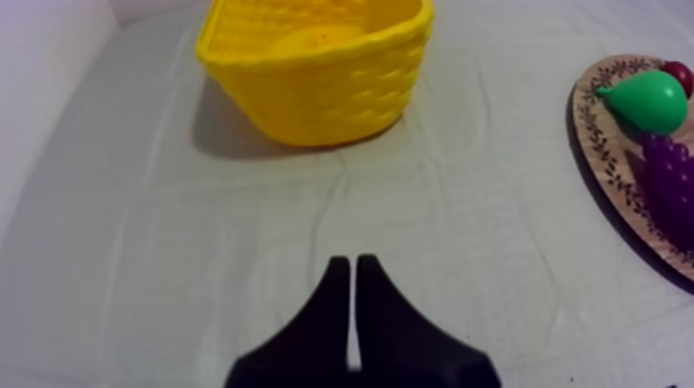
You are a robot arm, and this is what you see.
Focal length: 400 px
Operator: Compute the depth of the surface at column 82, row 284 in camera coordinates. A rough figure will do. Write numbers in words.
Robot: three hundred six millimetres
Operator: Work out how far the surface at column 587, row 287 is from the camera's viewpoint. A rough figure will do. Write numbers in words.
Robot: two hundred fifty millimetres
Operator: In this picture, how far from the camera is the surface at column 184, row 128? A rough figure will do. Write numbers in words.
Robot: four hundred seventeen millimetres
